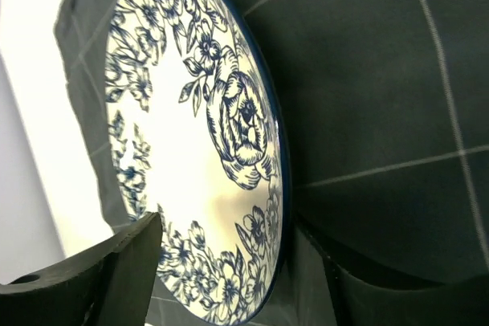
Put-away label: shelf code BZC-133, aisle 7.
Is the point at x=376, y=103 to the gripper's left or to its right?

Right

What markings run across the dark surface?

Thin, pale lines cross it like a grid.

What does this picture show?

A white plate with blue floral decoration sits on a dark surface with pale lines, with black gripper fingers at the bottom of the view.

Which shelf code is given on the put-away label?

The shelf code is BZC-133.

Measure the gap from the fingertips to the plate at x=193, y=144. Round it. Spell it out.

Seven centimetres

